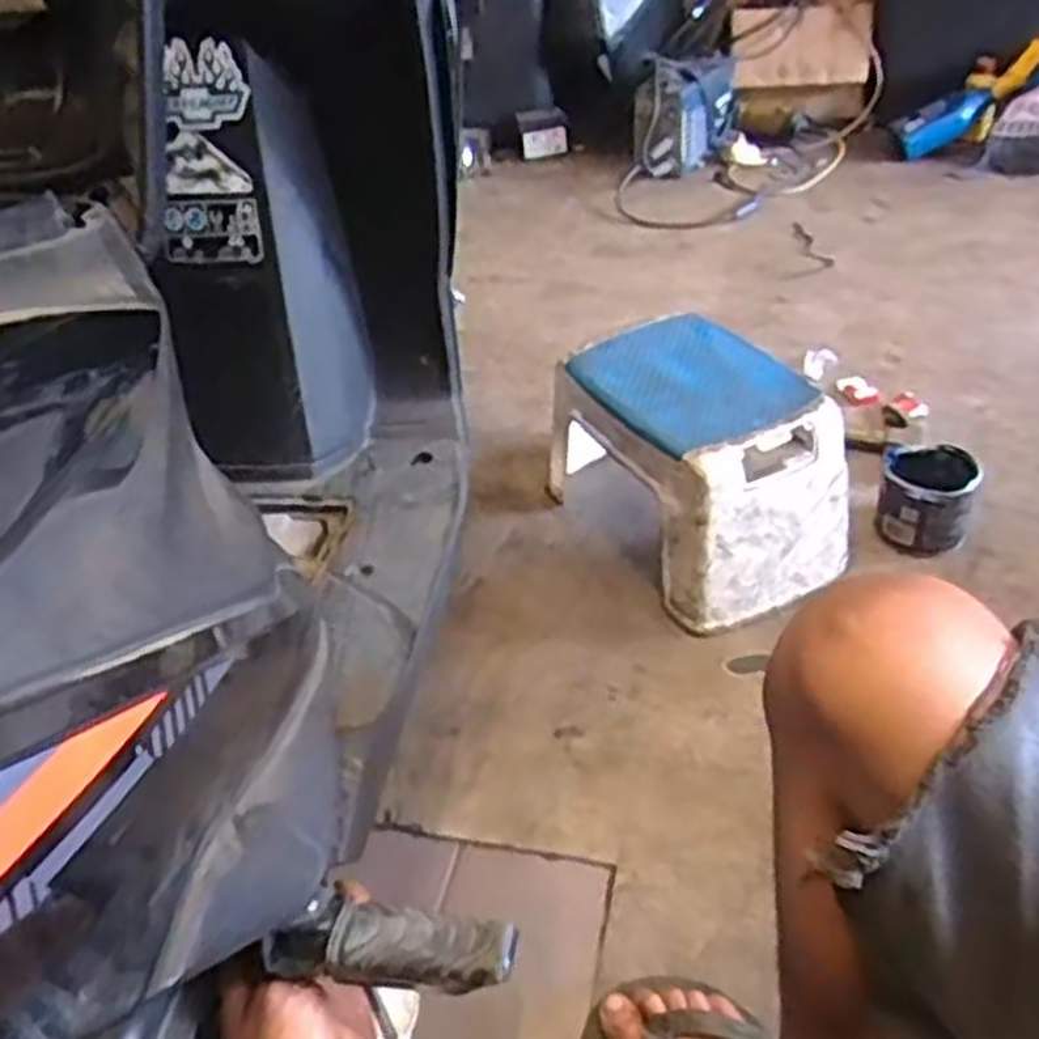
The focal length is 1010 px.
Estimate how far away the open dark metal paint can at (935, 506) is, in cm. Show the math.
Opposite edges: (929, 445), (929, 556)
Physical span ≈ 12.7 cm
Span in the image = 556 − 445 = 111 px
Distance = focal length × physical span ÷ span in the image = 1010 × 12.7 ÷ 111 = 115.6 cm
